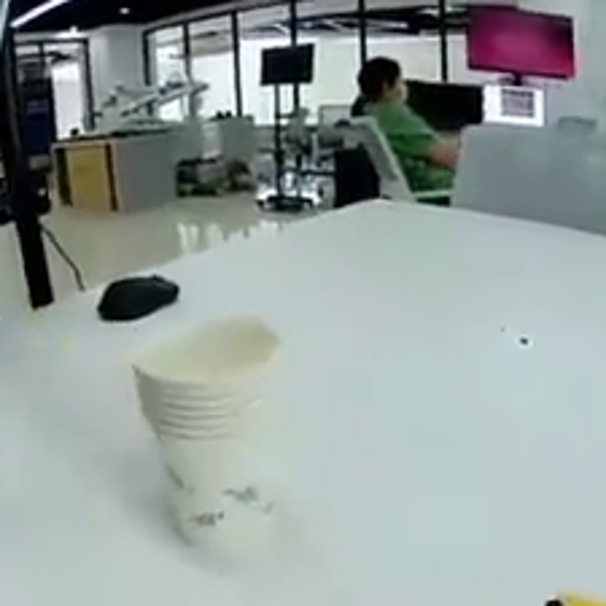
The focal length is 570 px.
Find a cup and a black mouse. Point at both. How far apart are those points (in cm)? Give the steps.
Cup: at (203, 378), depth ≈ 24.5 cm
Black mouse: at (130, 297), depth ≈ 63.2 cm
Gap across the image ≈ 12.6 cm
Depth gap = 63.2 − 24.5 = 38.7 cm
Straight-line distance = √(gap across the image² + depth gap²) = √(12.6² + 38.7²) = 40.7 cm
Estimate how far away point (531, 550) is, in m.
0.270
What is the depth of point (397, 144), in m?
2.044
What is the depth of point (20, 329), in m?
0.618
